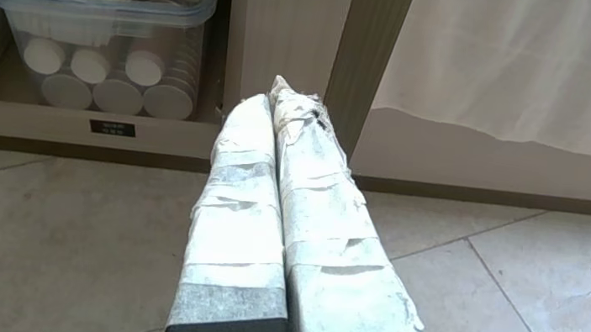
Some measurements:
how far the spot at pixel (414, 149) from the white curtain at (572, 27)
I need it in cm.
Roughly 26.7 cm.
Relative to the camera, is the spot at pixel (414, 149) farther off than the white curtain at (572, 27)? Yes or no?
Yes.
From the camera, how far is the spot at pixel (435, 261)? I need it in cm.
Roughly 87.5 cm.
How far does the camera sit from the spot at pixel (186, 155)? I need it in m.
Roughly 0.871 m.
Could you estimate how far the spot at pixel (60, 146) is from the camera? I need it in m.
Roughly 0.866 m.
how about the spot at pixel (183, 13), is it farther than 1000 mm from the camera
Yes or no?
No.
